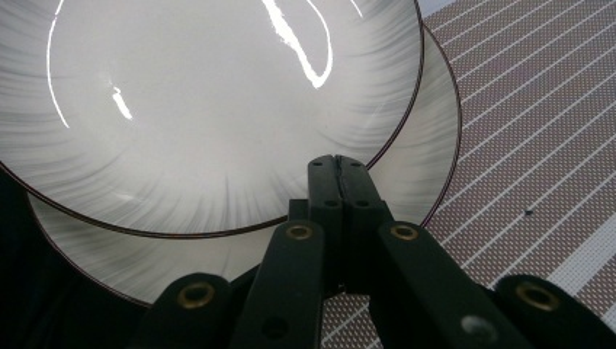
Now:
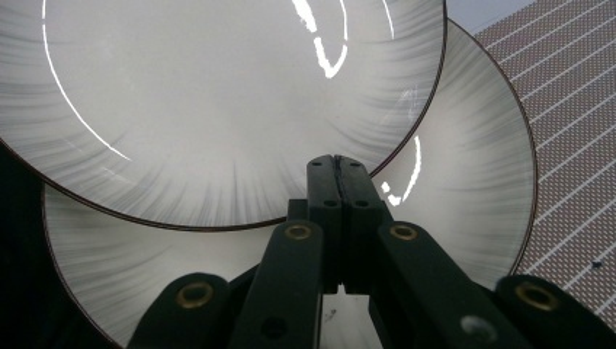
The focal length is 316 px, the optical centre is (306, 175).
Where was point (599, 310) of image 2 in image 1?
[528, 250]
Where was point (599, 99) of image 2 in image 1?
[536, 71]
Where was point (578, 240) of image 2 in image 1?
[514, 193]
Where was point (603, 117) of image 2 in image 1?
[539, 86]
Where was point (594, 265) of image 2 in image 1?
[527, 213]
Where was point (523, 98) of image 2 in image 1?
[470, 72]
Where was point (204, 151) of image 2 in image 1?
[176, 128]
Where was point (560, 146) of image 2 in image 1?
[501, 112]
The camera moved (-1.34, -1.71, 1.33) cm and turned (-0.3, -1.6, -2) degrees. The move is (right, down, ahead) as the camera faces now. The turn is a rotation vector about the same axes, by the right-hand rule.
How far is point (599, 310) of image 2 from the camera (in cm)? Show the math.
In image 1: (528, 250)
Lens distortion: small
With the camera's turn undone = (528, 250) rotated by (0.3, 1.6, 2) degrees = (538, 258)
Shift in x = 538 - 599 = -61 px
Pixels from centre = 538 - 306 = 232 px
Depth = (focal length * move right - pixels from centre * move ahead) / shift = (316 * (-1.34) - 232 * 1.33) / (-61) = (-423.44 - 308.56) / (-61) = -732 / (-61) = 12.0 cm
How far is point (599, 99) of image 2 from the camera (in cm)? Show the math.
In image 1: (536, 71)
Lens distortion: small
With the camera's turn undone = (536, 71) rotated by (0.3, 1.6, 2) degrees = (554, 75)
Shift in x = 554 - 599 = -45 px
Pixels from centre = 554 - 306 = 248 px
Depth = (focal length * move right - pixels from centre * move ahead) / shift = (316 * (-1.34) - 248 * 1.33) / (-45) = (-423.44 - 329.84) / (-45) = -753.28 / (-45) = 16.7 cm
